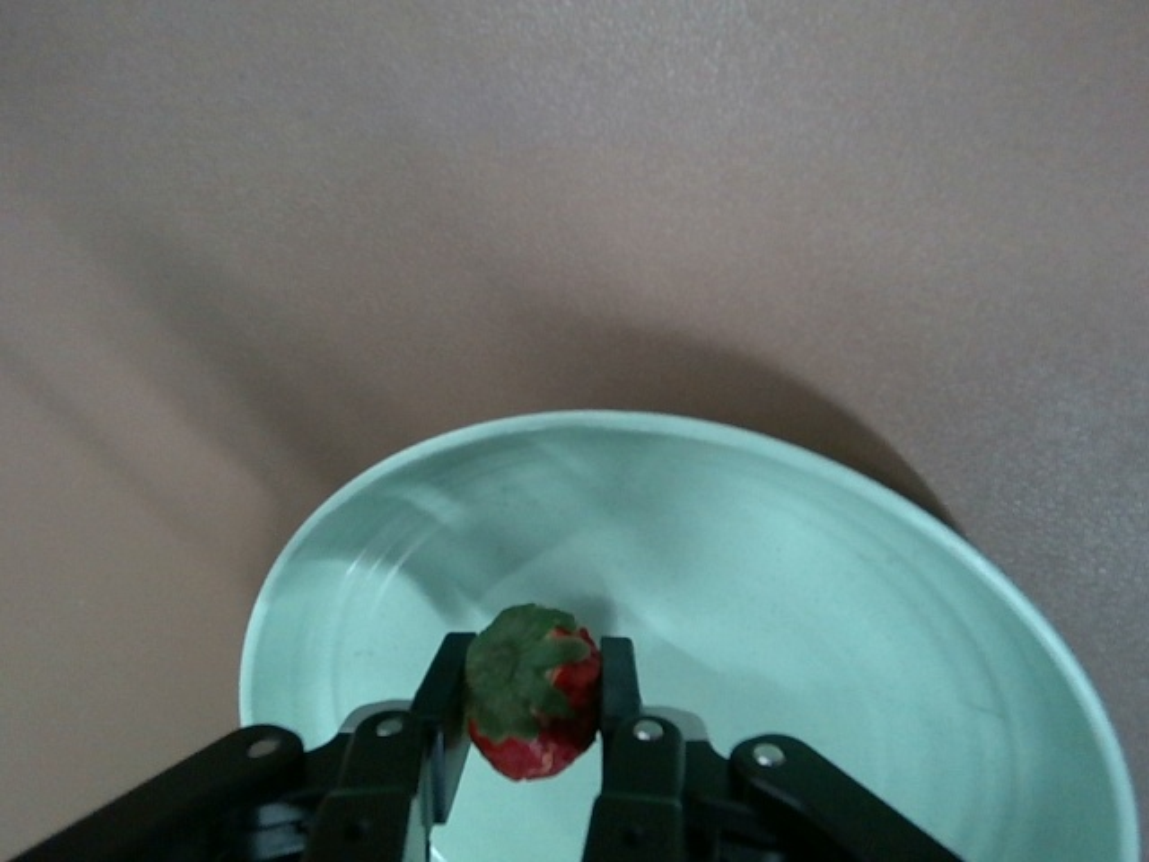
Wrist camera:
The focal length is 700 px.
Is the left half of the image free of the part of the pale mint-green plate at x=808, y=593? yes
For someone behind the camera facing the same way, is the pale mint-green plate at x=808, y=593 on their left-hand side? no
